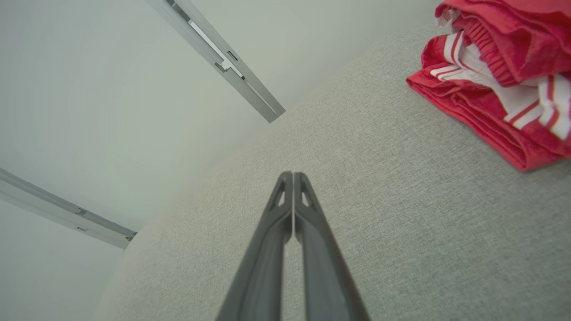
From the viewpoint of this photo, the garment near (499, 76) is 0.148m away.
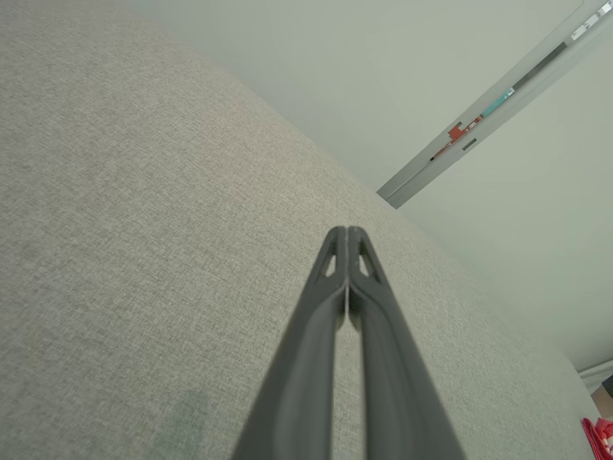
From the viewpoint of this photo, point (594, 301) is 0.853m away.
